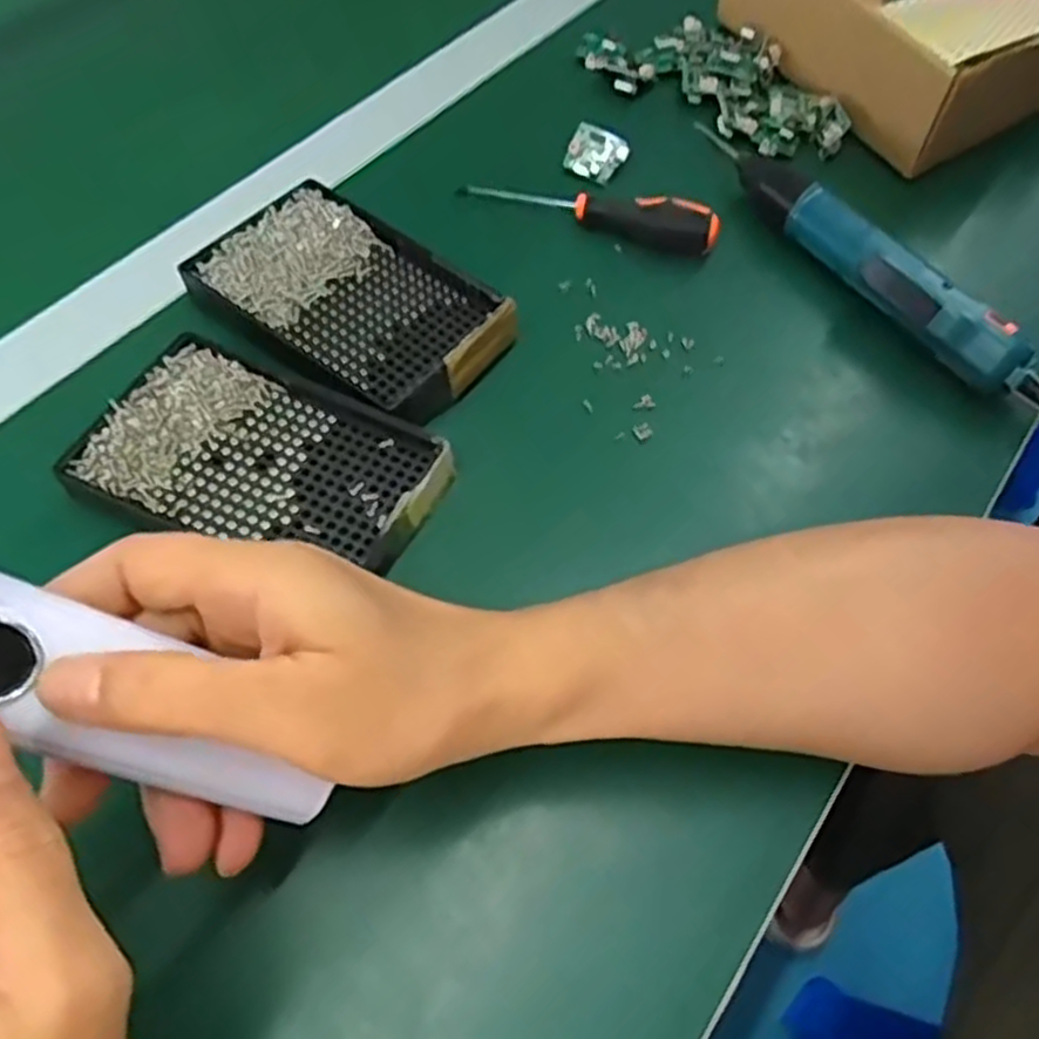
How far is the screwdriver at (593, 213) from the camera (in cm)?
46.5
